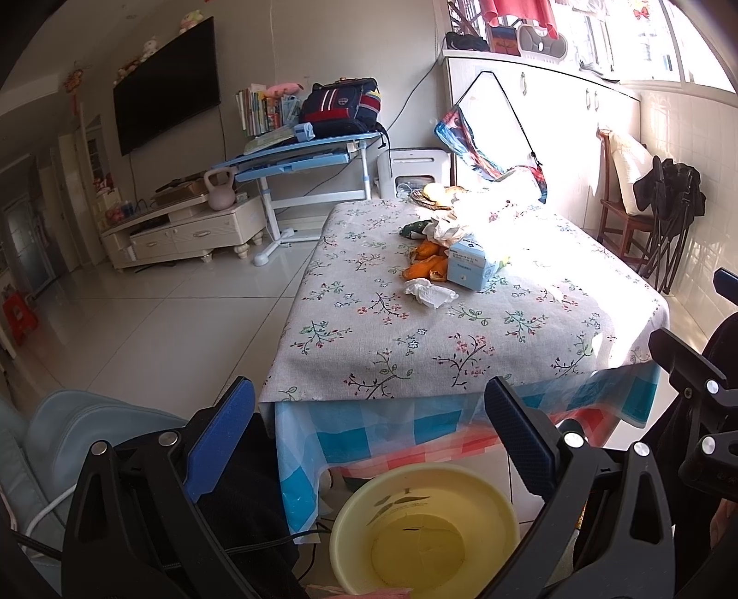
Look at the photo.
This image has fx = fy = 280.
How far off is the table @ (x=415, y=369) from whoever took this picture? 9.4 in
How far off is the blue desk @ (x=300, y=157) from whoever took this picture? 43.2 in
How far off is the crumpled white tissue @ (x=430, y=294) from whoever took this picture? 11.0 in
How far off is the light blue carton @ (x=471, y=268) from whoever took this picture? 11.2 in
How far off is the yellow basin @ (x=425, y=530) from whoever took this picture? 14.7 in
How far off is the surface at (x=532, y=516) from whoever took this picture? 14.5 in
